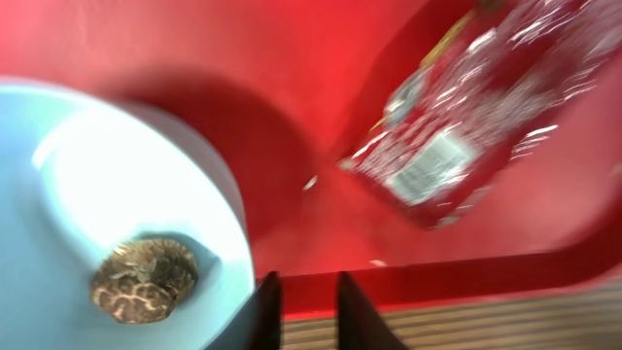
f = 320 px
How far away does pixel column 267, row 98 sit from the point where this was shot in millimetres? 127
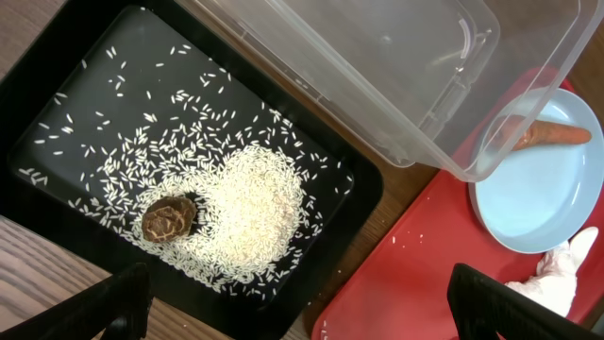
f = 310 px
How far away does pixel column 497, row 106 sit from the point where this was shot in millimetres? 331
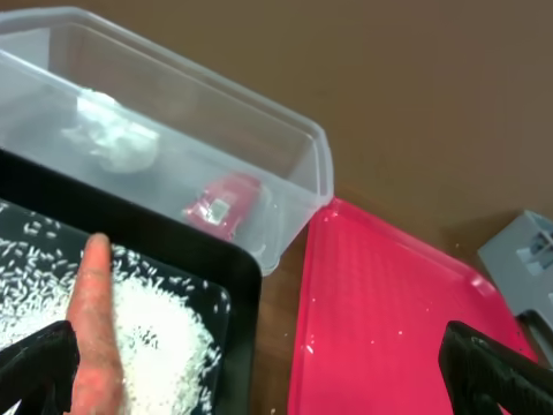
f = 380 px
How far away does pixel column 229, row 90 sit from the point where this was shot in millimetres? 437
